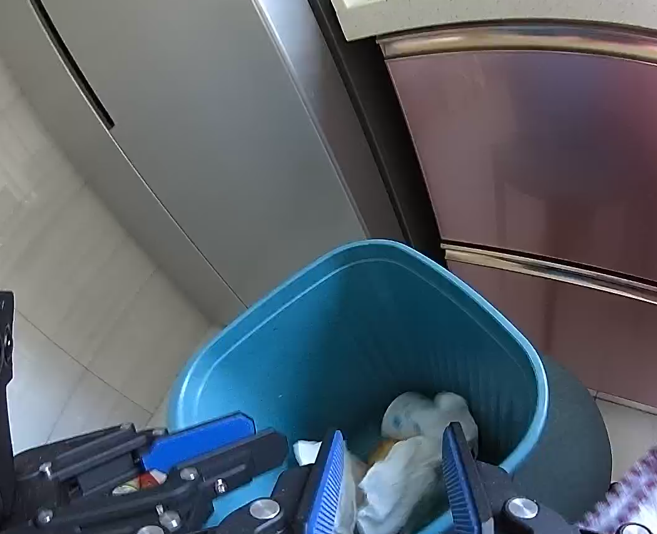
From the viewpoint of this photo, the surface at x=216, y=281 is 990 millimeters away.
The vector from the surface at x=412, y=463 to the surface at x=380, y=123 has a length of 413 millimeters.
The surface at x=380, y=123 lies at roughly 486 millimeters from the camera.
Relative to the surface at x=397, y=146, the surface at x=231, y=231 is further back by 198 millimeters.
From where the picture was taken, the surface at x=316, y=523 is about 71 millimeters away.
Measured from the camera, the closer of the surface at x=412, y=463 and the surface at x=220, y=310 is the surface at x=412, y=463.
